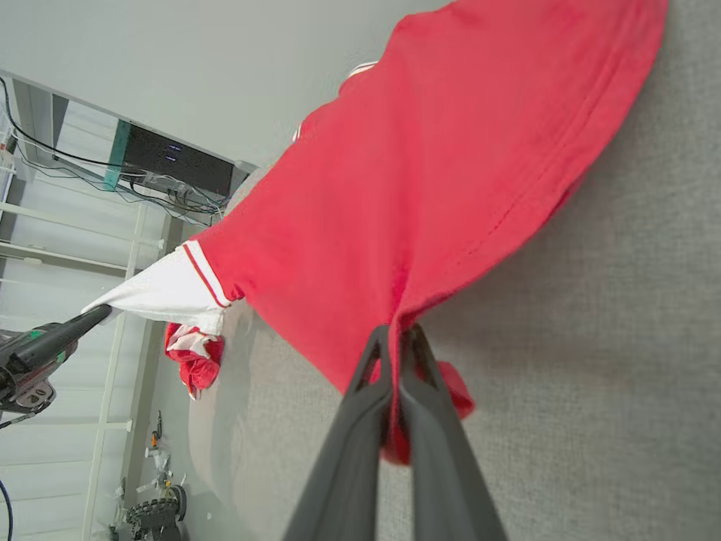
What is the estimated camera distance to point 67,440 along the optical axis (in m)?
2.212

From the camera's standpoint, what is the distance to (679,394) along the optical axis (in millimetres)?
116

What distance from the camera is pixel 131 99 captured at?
83.0 centimetres

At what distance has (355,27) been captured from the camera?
0.612 meters

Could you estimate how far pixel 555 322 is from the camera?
15.7 centimetres

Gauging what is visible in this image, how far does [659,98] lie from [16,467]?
3.040 m

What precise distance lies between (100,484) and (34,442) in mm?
444

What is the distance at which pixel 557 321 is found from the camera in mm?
156

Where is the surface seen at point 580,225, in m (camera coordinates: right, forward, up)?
(0.099, 0.161, 0.021)

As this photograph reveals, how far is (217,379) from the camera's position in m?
0.485

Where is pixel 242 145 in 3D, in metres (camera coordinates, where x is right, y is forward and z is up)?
(-0.291, 0.981, 0.311)

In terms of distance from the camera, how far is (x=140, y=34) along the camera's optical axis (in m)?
0.687

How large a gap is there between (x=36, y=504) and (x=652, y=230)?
310.2cm

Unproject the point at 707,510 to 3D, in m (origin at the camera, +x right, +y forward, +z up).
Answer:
(0.112, 0.101, -0.077)

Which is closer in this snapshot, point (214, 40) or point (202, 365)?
point (202, 365)

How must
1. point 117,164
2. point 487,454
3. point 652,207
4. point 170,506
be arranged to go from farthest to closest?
point 170,506 → point 117,164 → point 487,454 → point 652,207

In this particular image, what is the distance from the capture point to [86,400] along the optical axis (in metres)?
2.278

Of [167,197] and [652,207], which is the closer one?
[652,207]

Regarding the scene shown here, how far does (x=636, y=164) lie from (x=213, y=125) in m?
0.935

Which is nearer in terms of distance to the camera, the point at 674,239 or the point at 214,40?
the point at 674,239

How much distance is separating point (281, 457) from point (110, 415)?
261.2cm

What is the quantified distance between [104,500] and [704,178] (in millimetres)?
3108

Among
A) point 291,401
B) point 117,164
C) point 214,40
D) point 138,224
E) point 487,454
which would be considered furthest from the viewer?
point 138,224
